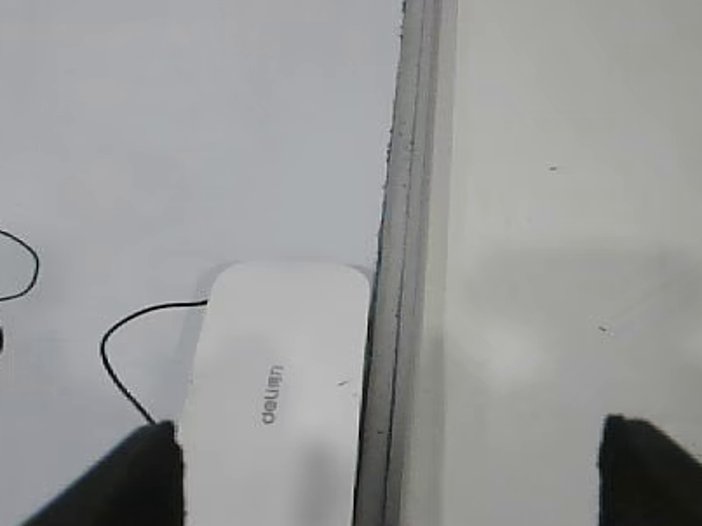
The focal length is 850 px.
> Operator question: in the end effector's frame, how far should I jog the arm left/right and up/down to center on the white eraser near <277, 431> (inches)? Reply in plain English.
Aligning the claw with the white eraser near <277, 431> in the gripper's frame takes 1.4 in left and 3.4 in down.
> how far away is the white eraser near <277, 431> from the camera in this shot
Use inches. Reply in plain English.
From the viewpoint of this photo, the white eraser near <277, 431> is 11.4 in away.
